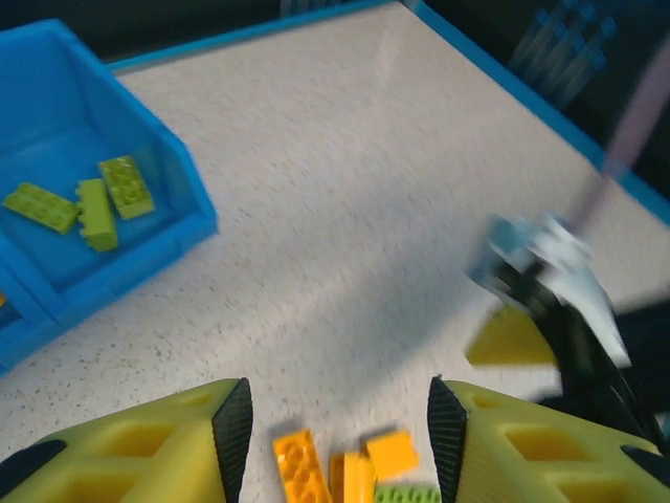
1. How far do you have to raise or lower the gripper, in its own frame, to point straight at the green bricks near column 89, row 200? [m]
0.057 m down.
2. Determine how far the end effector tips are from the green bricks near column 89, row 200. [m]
Approximately 0.376 m.
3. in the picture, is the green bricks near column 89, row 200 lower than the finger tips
No.
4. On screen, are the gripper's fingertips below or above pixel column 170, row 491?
Above.
